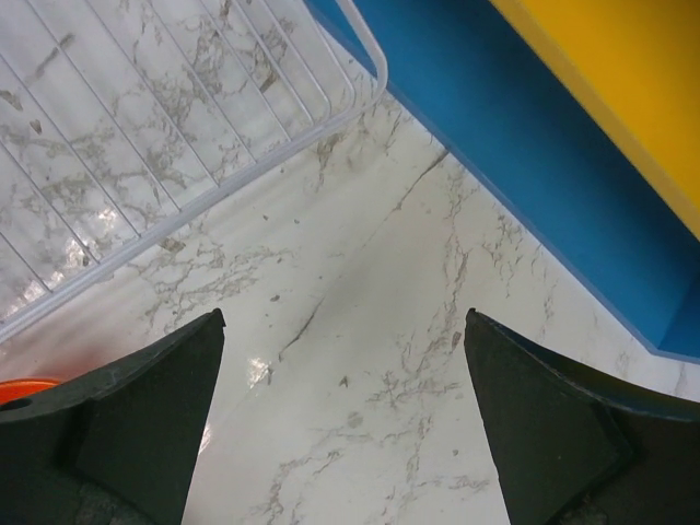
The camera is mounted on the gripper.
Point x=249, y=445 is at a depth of 0.31 m.
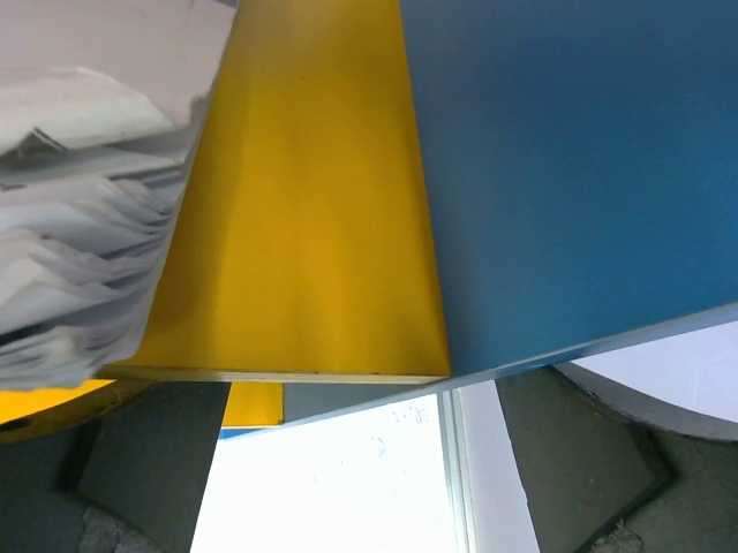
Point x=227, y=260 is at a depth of 0.09 m.
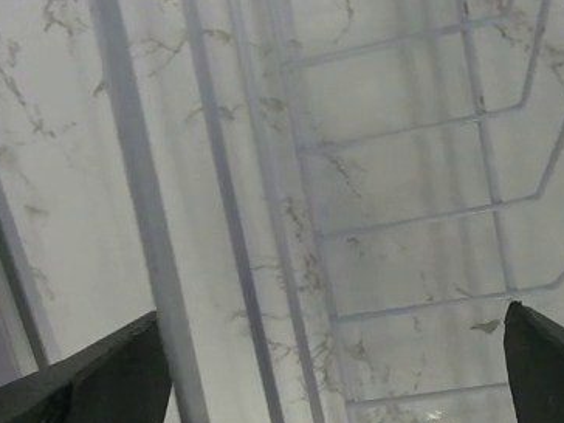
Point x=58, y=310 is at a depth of 0.26 m.
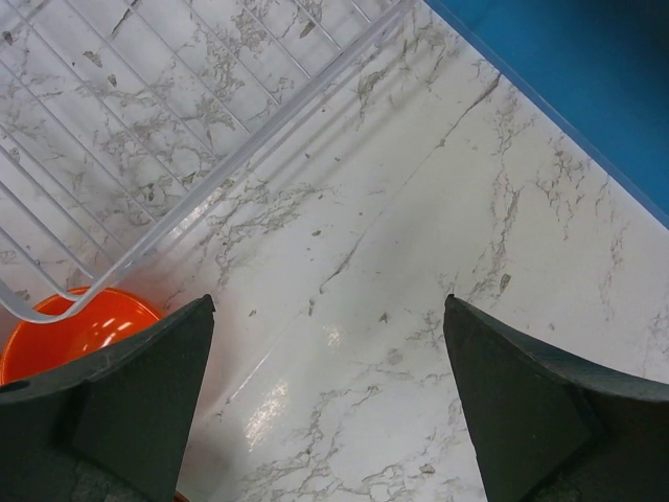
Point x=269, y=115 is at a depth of 0.31 m.
